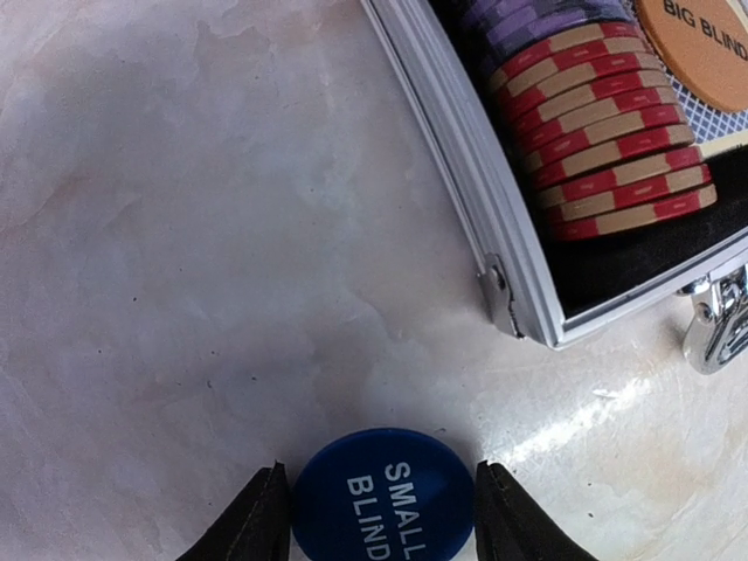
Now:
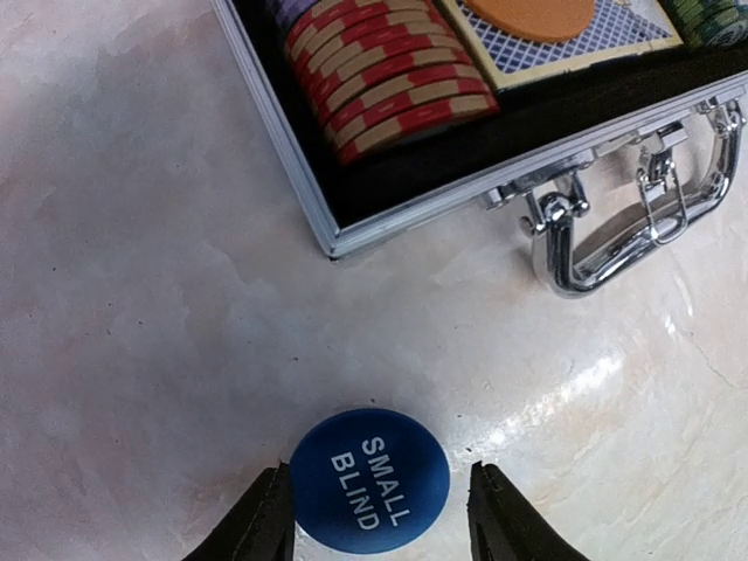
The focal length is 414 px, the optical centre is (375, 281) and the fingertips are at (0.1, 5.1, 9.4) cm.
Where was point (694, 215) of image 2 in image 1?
out of view
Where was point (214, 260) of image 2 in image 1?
[357, 313]
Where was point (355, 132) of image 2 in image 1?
[600, 210]
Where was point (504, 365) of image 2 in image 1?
[634, 433]
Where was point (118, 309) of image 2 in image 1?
[225, 359]
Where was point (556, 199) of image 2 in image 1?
[730, 286]
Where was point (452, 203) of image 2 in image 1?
[666, 295]
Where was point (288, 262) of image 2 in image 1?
[447, 323]
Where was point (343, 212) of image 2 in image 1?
[569, 300]
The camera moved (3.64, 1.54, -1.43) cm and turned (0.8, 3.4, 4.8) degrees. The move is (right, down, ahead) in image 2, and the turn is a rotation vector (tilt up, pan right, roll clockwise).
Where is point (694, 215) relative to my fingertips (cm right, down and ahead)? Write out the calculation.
In image 1: out of view, so can't triangulate
Estimated depth ≈ 11.8 cm
Right of the camera ≈ 11.6 cm
Down from the camera ≈ -2.4 cm
Offset = (right, down, depth) − fingertips = (11.6, -2.4, 11.8) − (0.1, 5.1, 9.4) = (11.5, -7.5, 2.4) cm
If I closed now, would that point be between the fingertips? no
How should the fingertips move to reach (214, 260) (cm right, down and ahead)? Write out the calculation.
In image 1: (357, 313)
Lens distortion: small
Without the rotation = (357, 313) rotated by (-0.8, -3.4, -4.8) degrees = (335, 321)
Disparity in x = 335 − 214 = 121 px
Pixels from centre = 335 − 375 = -40 px
Depth = (focal length × move right − pixels from centre × move ahead) ÷ disparity = (414 × 3.64 − (-40) × (-1.43)) ÷ 121 = (1506.96 − 57.2) ÷ 121 = 1449.76 ÷ 121 = 12.0 cm
Right of the camera ≈ -4.9 cm
Down from the camera ≈ -0.7 cm
Offset = (right, down, depth) − fingertips = (-4.9, -0.7, 12.0) − (0.1, 5.1, 9.4) = (-5.0, -5.8, 2.6) cm
If I closed now, would that point be between the fingertips? no
